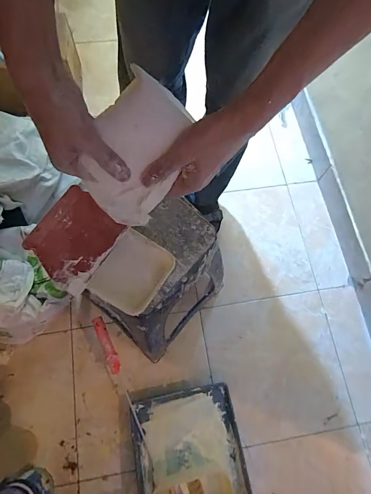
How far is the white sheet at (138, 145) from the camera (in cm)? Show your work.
Edges: (173, 94), (98, 205)
Actual size ≈ 16.0 cm
Apparent size = sqrt((173 - 98)^2 + (205 - 94)^2) = 134 px
Focal length ≈ 310 px
Distance from the camera = focal length * actual size / apparent size = 310 * 16.0 / 134 = 37.0 cm
